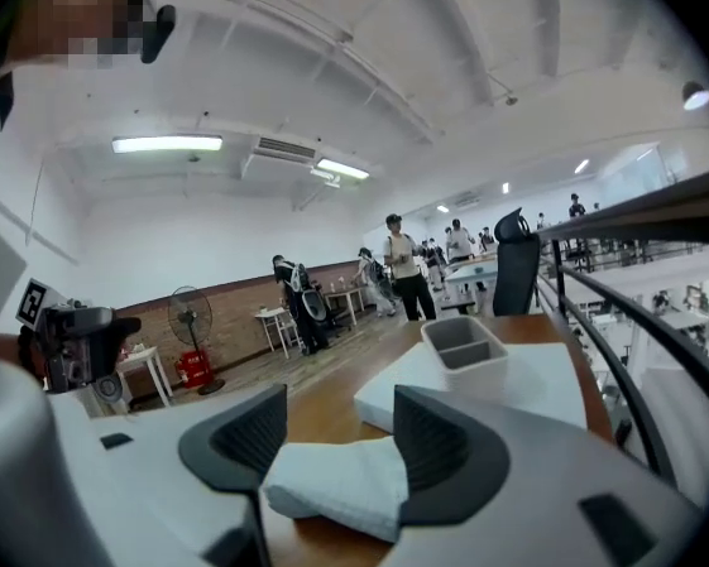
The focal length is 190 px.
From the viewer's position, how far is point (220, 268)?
8.795 feet

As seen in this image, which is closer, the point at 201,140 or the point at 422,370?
the point at 422,370

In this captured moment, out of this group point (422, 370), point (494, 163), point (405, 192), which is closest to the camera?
point (422, 370)

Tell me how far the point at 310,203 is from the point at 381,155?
1829 mm

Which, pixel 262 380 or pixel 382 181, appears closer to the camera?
pixel 262 380

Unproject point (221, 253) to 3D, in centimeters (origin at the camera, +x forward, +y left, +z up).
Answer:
(271.4, 219.8, 51.9)

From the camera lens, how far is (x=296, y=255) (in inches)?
144.65

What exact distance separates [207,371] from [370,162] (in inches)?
191.78

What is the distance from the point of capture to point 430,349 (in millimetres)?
260

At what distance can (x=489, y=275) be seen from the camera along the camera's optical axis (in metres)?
1.504

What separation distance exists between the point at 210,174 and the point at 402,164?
370.3 cm

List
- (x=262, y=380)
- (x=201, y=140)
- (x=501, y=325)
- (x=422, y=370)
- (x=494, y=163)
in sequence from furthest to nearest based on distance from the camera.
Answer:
1. (x=494, y=163)
2. (x=262, y=380)
3. (x=201, y=140)
4. (x=501, y=325)
5. (x=422, y=370)

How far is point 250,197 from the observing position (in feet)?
10.150

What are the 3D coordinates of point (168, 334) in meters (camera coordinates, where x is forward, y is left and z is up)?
(2.011, 2.729, -0.745)

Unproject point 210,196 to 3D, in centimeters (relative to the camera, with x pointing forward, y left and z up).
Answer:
(257.9, 244.5, 152.7)

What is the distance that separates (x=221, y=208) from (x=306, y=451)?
12.147 feet

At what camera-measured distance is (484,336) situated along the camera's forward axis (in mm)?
255

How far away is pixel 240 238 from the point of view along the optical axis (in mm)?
2947

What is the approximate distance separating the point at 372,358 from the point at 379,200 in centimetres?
441.9

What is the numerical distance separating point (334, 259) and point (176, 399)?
3.905m

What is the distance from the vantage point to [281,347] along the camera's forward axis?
3.199 metres

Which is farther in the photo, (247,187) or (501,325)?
(247,187)

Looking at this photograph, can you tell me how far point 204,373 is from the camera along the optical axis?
2.009m
